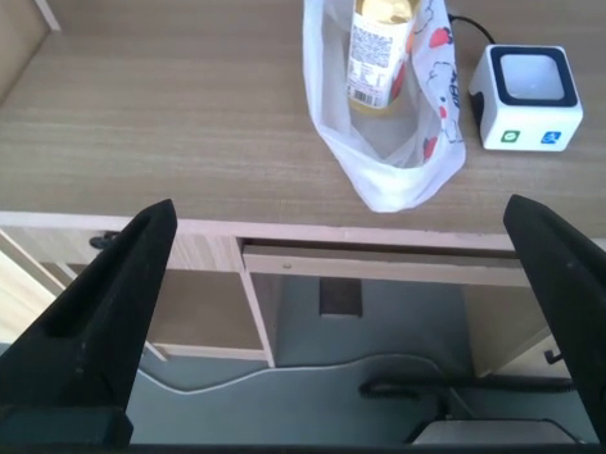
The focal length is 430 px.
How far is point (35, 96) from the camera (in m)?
0.562
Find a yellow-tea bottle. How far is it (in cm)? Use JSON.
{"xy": [376, 44], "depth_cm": 45.8}
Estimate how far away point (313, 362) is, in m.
1.106
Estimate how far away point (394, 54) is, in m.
0.465
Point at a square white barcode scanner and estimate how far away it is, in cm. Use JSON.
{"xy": [530, 95], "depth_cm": 47.6}
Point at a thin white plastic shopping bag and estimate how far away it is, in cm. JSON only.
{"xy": [402, 172], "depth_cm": 37.9}
